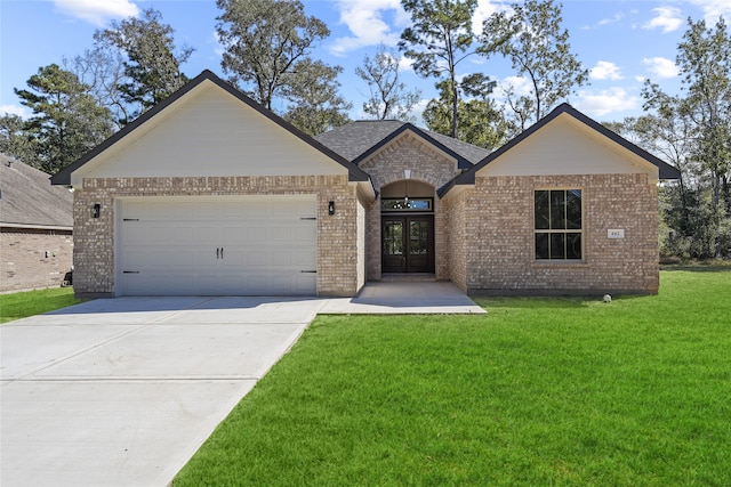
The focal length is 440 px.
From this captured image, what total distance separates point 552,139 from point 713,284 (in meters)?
7.79

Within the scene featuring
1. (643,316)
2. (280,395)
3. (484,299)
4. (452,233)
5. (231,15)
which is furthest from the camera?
(231,15)

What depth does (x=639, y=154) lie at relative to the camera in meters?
10.9

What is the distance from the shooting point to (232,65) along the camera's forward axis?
30250mm

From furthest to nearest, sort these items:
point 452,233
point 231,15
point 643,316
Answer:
point 231,15, point 452,233, point 643,316

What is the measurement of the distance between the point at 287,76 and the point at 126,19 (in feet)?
40.0

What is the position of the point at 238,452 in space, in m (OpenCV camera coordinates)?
(-0.92, 1.52, 3.19)

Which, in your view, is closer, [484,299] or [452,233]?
[484,299]

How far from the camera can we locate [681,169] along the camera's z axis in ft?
93.0

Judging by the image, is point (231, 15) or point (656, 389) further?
point (231, 15)

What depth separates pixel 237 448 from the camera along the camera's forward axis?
3.25 m

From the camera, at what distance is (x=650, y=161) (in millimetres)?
10914

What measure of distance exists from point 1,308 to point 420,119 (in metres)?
29.8

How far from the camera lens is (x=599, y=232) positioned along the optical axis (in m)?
11.3

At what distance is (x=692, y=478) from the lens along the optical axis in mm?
2834

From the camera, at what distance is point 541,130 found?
11.2 metres

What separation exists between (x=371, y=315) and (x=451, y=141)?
38.1 feet

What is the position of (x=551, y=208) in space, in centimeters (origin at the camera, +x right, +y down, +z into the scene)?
(486, -93, 1155)

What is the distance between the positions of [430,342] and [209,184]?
7682mm

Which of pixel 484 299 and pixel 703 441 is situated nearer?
pixel 703 441

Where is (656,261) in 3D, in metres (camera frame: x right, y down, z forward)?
(7.42, 0.47, 11.24)

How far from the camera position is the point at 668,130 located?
2833cm

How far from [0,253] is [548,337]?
16.8m
